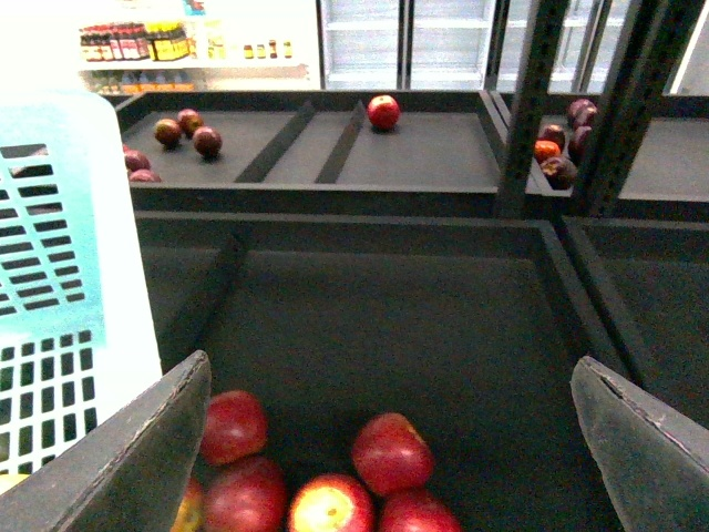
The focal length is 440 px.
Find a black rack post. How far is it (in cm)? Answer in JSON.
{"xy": [513, 191], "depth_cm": 81.1}
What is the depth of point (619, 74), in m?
0.660
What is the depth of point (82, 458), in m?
0.066
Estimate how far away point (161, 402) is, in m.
0.078
